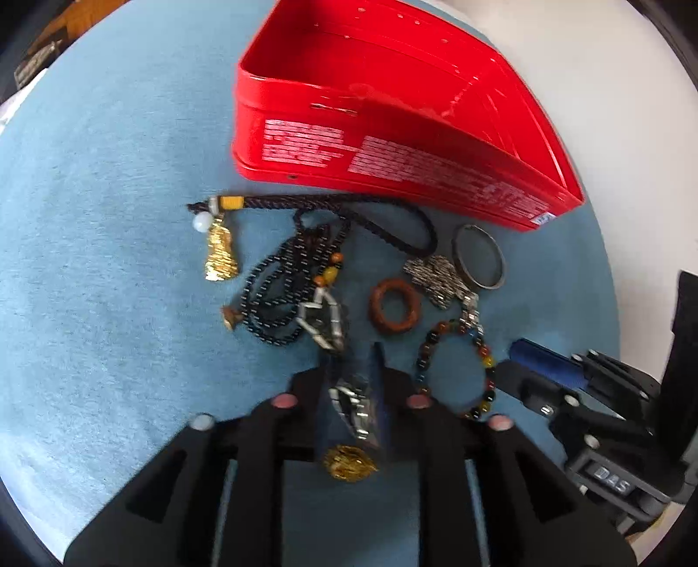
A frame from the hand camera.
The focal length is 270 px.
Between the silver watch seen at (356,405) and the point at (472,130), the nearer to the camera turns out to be the silver watch seen at (356,405).
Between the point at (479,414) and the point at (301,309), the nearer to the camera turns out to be the point at (301,309).
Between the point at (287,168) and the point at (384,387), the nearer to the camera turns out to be the point at (384,387).
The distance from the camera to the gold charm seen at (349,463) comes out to 0.10 m.
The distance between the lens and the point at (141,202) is 0.09 m.
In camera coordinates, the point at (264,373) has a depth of 0.10 m.
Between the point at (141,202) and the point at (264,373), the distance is 0.10 m.
